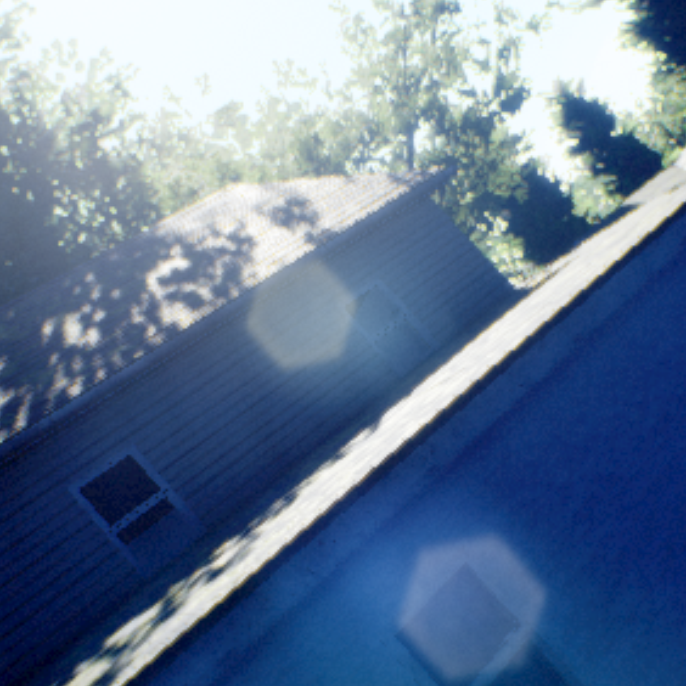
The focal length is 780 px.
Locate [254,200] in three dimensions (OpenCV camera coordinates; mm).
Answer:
(-1891, -2978, 17614)

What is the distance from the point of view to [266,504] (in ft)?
27.6

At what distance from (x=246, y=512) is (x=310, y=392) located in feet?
9.98

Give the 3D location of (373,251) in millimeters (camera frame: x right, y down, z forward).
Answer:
(548, -1462, 13503)

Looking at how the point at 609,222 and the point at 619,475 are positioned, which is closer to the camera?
the point at 619,475

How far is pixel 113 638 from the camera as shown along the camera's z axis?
6720 millimetres

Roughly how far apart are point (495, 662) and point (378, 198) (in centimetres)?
1010

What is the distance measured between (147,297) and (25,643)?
623cm

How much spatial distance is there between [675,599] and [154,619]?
4293 mm

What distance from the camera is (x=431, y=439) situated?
6.14 metres

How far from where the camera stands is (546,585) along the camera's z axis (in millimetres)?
5871

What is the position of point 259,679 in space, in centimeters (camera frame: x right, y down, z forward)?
(-55, 224, 492)

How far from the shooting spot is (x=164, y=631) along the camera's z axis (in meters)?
5.28

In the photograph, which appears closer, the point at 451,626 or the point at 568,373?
the point at 451,626

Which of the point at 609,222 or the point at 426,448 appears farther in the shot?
the point at 609,222

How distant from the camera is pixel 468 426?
6.30 meters

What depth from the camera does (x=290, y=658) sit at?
16.6ft

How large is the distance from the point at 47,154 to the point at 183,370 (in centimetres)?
1714

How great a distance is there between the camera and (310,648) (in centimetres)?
512

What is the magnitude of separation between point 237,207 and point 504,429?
1218 centimetres

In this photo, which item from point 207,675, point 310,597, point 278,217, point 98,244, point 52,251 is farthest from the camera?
point 98,244

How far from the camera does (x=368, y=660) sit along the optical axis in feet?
17.0

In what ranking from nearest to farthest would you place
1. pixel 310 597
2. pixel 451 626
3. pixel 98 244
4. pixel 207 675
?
1. pixel 207 675
2. pixel 310 597
3. pixel 451 626
4. pixel 98 244
